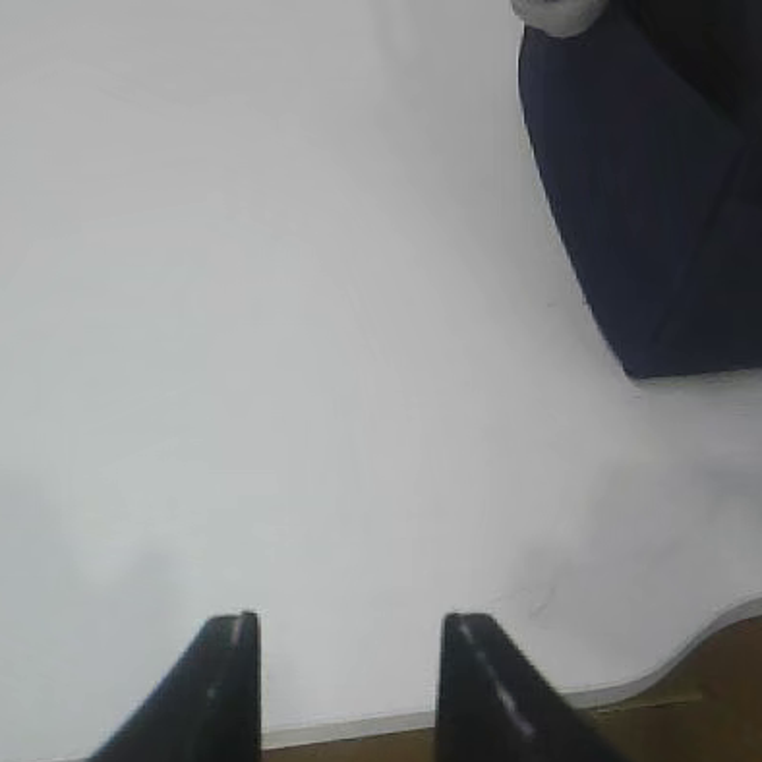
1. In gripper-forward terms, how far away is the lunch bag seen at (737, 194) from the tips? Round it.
about 20 centimeters
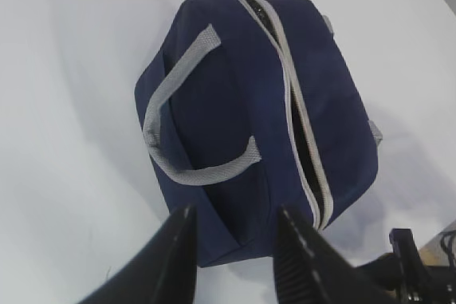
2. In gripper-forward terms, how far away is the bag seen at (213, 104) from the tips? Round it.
about 22 centimeters
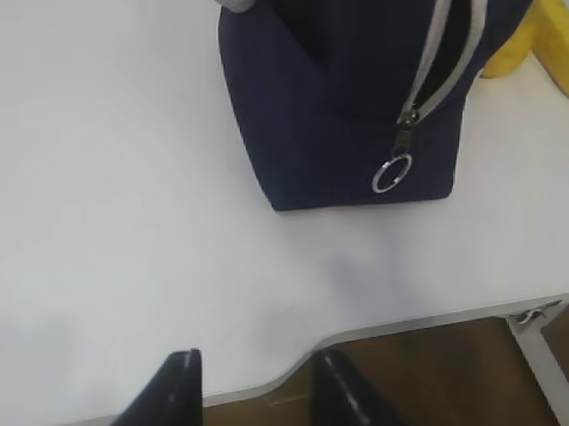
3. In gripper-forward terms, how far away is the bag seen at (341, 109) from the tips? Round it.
about 22 centimeters
